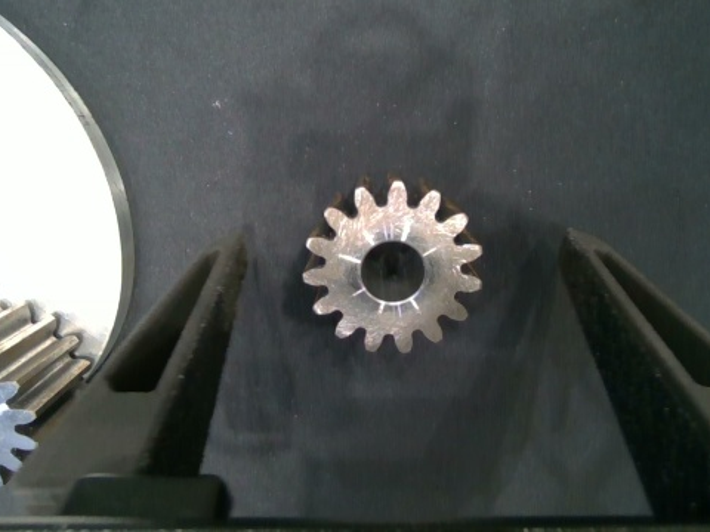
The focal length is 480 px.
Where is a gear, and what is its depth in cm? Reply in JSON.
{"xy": [392, 278], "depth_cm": 13.1}
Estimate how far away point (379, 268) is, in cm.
13.0
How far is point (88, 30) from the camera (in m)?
0.121
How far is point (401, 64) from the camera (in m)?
0.121
